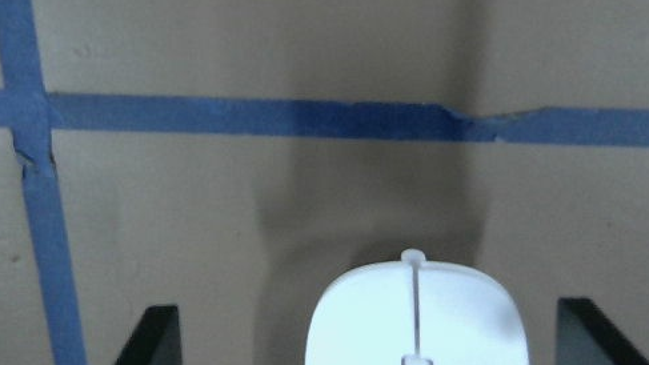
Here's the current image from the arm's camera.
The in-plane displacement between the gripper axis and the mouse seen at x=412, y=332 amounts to eleven millimetres right and zero millimetres down.
